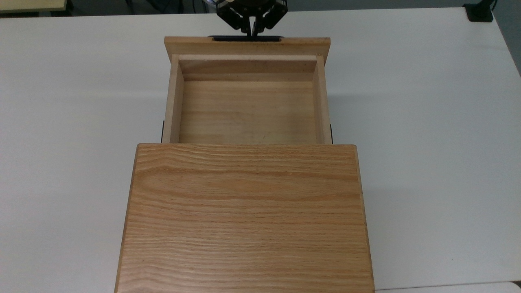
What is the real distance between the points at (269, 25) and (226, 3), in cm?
9.3
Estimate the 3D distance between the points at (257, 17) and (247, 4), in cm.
6.0
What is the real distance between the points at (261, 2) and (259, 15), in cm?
5.4
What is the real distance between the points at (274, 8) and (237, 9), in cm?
6.7
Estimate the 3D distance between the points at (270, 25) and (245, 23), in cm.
4.9
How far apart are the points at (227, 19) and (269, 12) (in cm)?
8.2
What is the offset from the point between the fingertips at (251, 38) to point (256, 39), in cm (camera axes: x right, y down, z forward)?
1.0, 0.7, -1.1
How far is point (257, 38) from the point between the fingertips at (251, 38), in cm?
1.9
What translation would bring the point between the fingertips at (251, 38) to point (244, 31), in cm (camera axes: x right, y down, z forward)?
-1.4, -0.3, -2.9
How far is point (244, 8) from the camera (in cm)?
63.1
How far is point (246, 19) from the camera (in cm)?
66.2
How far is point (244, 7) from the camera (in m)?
0.631
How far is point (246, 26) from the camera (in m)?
0.685
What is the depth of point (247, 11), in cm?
64.0
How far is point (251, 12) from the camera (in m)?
0.653
